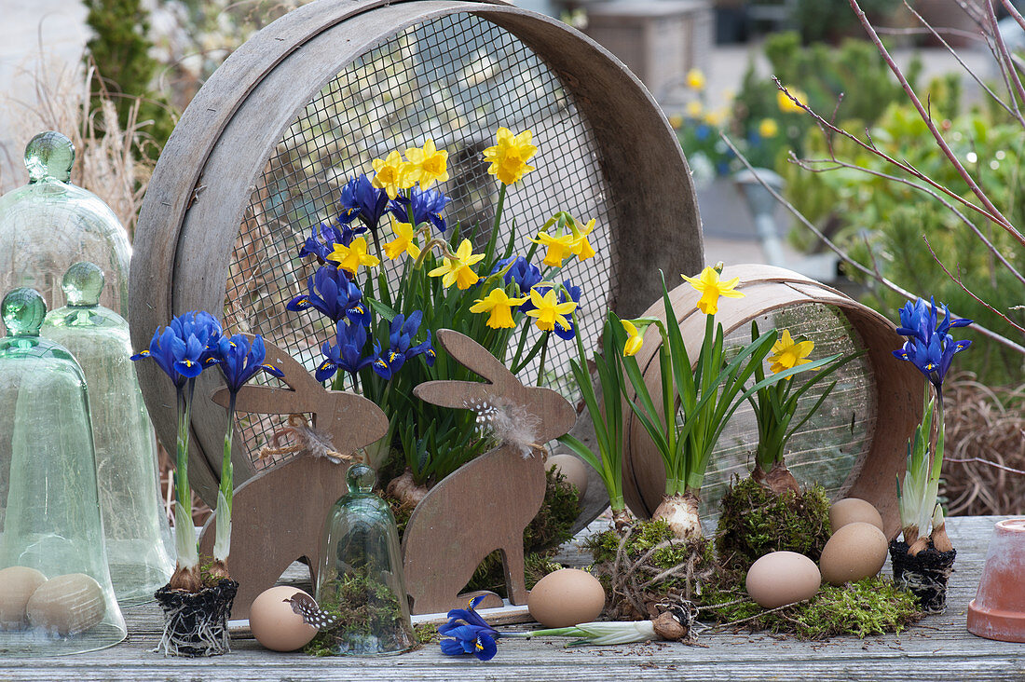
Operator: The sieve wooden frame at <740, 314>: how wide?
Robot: 23 cm.
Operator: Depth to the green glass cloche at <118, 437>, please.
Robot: 127 cm.
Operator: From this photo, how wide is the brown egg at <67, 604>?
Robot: 4 cm.
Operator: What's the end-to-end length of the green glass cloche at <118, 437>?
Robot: 26 cm.
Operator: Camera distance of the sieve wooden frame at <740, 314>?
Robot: 125 cm.
